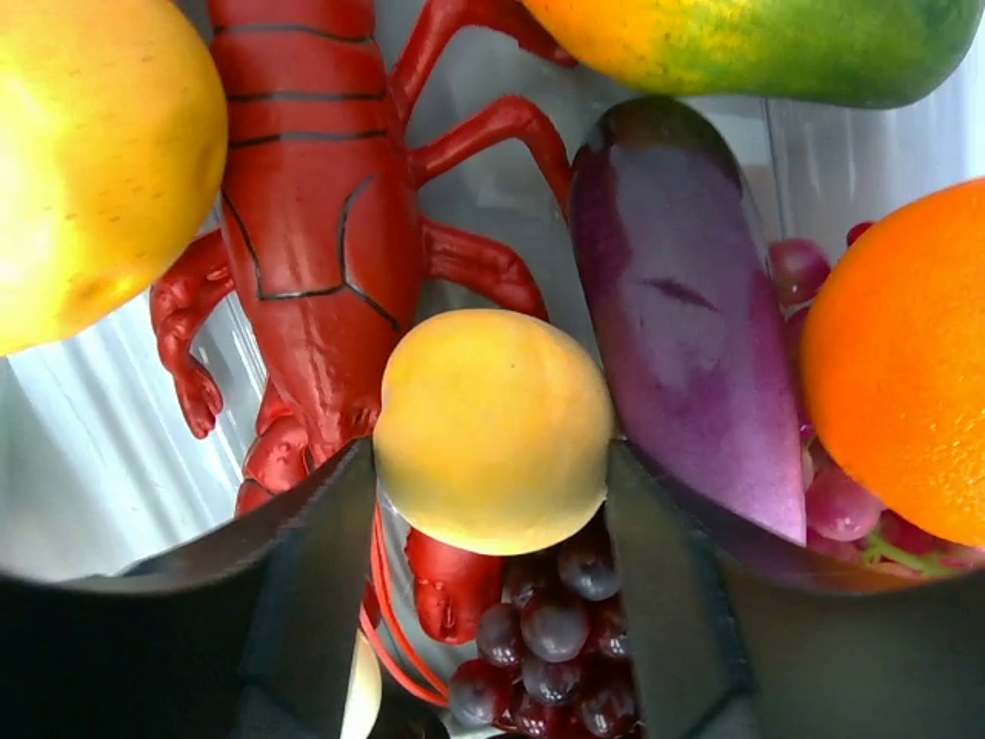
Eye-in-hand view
(1) For my lab report, what is the width of the yellow fruit at x=490, y=439?
[a] 0.100 m
[b] 0.052 m
[c] 0.027 m
Solution: [b] 0.052 m
